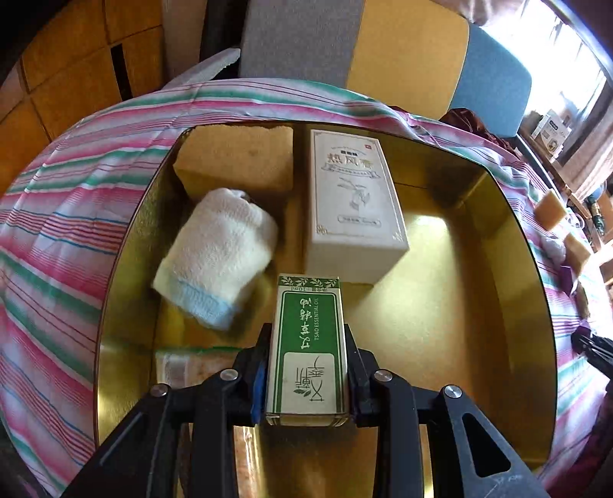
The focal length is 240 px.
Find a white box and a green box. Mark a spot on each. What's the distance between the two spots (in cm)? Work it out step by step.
White box: at (356, 234), depth ≈ 11.0 cm
Green box: at (307, 364), depth ≈ 8.8 cm
Gap in the image plane ≈ 5.9 cm
Depth gap = 11.0 − 8.8 = 2.2 cm
Distance = √(gap in the image plane² + depth gap²) = √(5.9² + 2.2²) = 6.3 cm
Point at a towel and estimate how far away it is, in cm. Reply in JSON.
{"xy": [226, 243], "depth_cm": 11.0}
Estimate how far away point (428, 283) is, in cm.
16.0
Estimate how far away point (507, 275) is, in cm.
15.0
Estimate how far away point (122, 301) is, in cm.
9.1
